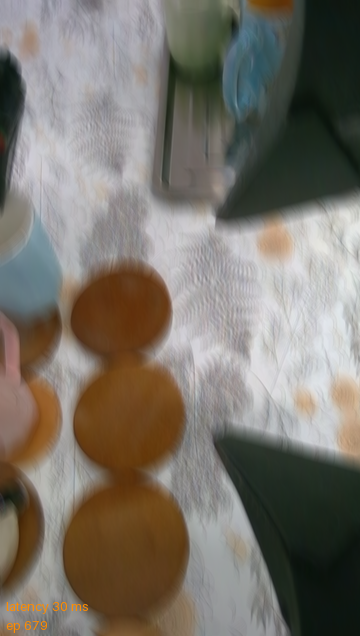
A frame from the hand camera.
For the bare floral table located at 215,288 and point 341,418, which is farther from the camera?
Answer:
the bare floral table located at 215,288
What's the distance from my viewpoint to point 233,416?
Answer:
33.2 centimeters
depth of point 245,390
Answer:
34.0 centimeters
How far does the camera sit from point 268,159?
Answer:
9.2 centimeters
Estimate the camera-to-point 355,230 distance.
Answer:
38.8 centimeters
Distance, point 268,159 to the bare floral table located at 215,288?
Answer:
29.0 centimeters
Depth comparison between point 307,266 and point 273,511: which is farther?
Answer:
point 307,266
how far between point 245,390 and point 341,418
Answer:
9.1 centimeters
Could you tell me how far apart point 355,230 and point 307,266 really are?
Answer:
7.0 centimeters
